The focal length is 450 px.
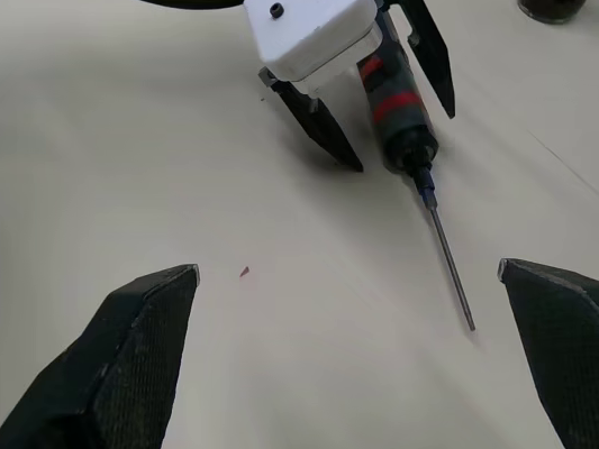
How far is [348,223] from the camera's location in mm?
263

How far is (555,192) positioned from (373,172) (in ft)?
0.400

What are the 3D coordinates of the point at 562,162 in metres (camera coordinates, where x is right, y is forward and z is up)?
(0.184, 0.306, 0.044)

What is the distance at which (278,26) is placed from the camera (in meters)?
0.183

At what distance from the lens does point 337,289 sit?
23.9 cm

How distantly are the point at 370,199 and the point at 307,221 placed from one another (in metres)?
0.043

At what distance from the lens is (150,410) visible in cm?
7.2

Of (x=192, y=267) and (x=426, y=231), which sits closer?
(x=192, y=267)

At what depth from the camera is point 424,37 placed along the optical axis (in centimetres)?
23.9

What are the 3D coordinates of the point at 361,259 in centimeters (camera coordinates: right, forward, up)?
(3.5, 25.0, -2.0)

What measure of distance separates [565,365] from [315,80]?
15.3 cm

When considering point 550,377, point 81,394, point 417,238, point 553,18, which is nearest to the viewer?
point 81,394

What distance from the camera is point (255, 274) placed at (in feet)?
0.786

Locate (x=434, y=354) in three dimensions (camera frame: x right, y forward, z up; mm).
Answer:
(68, 220, -66)

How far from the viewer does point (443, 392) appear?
20.6cm

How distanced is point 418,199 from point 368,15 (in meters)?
0.133

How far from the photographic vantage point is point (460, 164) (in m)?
0.295

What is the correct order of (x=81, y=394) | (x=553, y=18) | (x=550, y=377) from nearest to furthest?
(x=81, y=394), (x=550, y=377), (x=553, y=18)

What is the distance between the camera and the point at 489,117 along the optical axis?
323 mm

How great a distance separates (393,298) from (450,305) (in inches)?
1.22

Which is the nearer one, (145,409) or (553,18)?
(145,409)

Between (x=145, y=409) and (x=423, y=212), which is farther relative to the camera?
(x=423, y=212)

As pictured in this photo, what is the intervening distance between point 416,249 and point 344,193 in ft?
0.182
